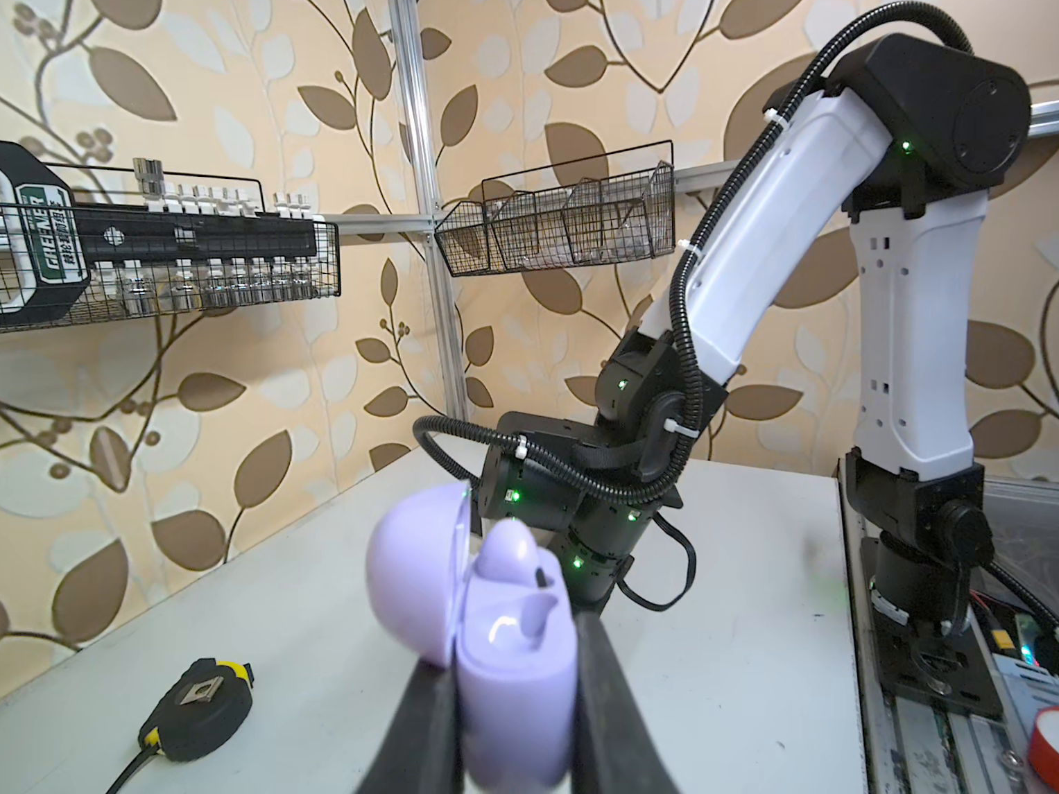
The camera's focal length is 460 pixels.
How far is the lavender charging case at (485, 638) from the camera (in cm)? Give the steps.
Real size ≈ 2.3 cm
Endpoints: (439, 666), (565, 591)
Apparent size = √((565 - 439)² + (666 - 591)²) = 147 px
Depth = focal length × real size / apparent size = 460 × 2.3 / 147 = 7.2 cm
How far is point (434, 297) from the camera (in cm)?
100.3
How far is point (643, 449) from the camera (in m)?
0.308
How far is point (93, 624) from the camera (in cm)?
53.5
